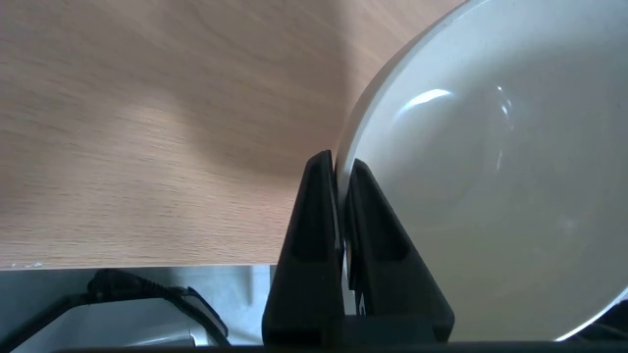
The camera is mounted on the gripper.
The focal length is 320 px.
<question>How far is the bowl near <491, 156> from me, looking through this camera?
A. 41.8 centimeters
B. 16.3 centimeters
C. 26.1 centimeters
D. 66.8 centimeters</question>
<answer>B</answer>
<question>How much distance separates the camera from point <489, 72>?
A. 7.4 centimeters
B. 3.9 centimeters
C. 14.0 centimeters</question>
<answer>C</answer>
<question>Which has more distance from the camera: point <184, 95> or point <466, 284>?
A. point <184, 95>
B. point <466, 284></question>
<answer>B</answer>
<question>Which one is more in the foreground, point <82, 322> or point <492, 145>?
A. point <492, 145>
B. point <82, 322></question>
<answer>A</answer>
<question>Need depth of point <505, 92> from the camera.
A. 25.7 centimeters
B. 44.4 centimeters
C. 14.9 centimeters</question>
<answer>C</answer>
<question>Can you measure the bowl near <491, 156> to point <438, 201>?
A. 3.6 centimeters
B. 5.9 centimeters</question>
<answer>A</answer>
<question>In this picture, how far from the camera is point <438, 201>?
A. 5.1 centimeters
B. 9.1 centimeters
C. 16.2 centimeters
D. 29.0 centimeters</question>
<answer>C</answer>
